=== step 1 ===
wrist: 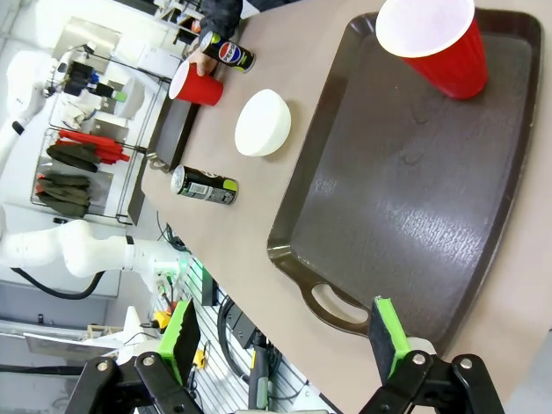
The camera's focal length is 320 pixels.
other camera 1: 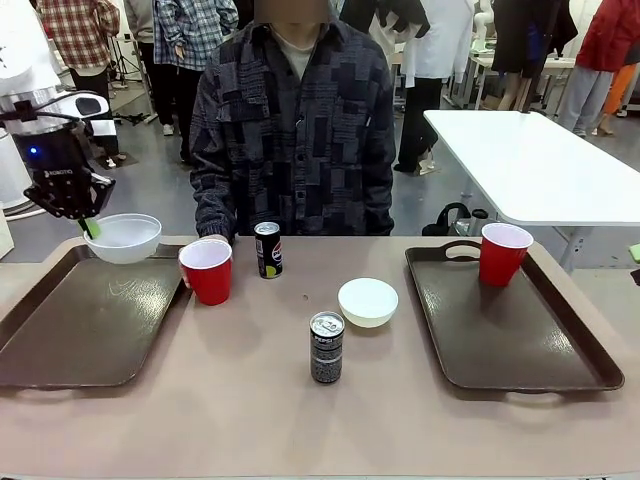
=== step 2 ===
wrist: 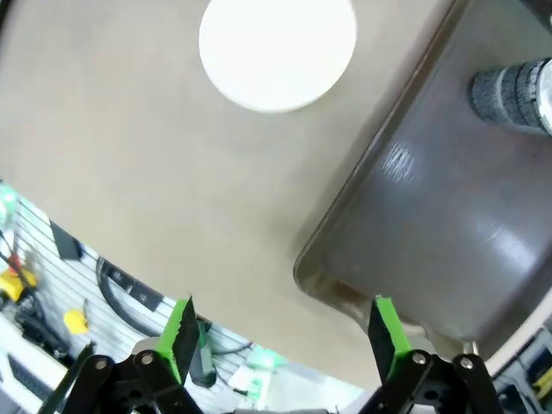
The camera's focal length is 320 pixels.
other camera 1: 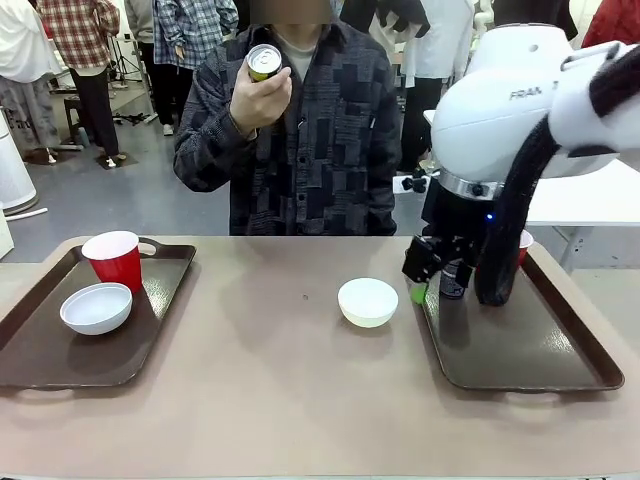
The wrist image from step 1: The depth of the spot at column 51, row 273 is 3.721m.
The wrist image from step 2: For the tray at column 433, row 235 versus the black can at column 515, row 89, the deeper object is the tray.
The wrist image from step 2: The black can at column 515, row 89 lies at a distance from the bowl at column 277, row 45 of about 0.168m.
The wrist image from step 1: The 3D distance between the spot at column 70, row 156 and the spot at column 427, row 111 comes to 4.521m.
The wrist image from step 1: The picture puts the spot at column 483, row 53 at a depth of 0.233m.
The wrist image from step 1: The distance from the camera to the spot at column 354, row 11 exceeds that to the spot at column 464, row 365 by 0.364m.
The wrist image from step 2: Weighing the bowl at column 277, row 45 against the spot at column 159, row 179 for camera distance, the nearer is the bowl at column 277, row 45.
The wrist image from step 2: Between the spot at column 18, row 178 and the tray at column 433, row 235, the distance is 0.521m.
